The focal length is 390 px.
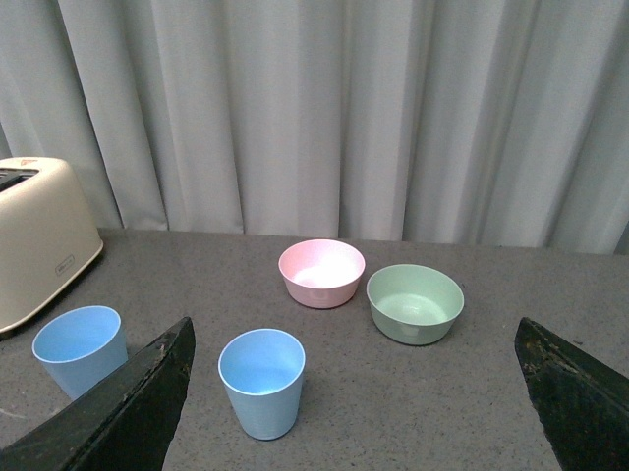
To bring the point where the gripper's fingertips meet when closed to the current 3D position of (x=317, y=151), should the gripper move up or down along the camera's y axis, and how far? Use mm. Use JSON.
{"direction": "up", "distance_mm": 161}

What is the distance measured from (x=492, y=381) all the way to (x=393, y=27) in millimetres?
457

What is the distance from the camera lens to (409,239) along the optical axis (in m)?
0.724

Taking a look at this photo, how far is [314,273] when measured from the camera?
1.948 ft

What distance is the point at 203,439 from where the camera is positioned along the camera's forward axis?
0.371 meters

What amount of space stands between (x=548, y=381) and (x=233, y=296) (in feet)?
1.642

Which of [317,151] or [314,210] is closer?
[317,151]

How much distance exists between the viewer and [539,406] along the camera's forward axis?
0.295 feet

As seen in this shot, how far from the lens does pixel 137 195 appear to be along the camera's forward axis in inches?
26.87

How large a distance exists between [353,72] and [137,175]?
1.280 feet

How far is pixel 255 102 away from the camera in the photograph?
592 millimetres

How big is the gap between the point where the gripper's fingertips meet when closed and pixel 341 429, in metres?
0.322

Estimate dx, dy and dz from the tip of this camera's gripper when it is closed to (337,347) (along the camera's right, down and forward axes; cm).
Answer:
(1.9, 10.7, 37.0)

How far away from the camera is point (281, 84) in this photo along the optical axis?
56.2cm

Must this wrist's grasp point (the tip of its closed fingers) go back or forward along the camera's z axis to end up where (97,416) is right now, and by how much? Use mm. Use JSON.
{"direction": "back", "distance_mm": 35}

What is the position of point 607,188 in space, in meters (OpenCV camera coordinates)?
(0.470, -0.082, 0.623)

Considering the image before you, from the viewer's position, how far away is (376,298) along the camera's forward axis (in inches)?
20.62

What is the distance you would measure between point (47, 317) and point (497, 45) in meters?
0.711

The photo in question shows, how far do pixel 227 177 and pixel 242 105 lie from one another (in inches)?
4.70

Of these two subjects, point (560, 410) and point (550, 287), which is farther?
point (550, 287)

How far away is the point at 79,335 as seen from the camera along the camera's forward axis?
0.402m

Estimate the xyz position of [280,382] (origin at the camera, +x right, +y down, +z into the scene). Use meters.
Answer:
(-0.036, 0.149, 0.408)

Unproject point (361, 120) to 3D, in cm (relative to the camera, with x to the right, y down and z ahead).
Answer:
(7.2, -18.7, 60.8)

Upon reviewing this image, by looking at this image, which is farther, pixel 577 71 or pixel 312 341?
pixel 577 71

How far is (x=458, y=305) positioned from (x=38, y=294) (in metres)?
0.543

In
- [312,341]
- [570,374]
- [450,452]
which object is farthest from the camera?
[312,341]

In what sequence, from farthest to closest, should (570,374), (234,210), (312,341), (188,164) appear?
(234,210)
(188,164)
(312,341)
(570,374)
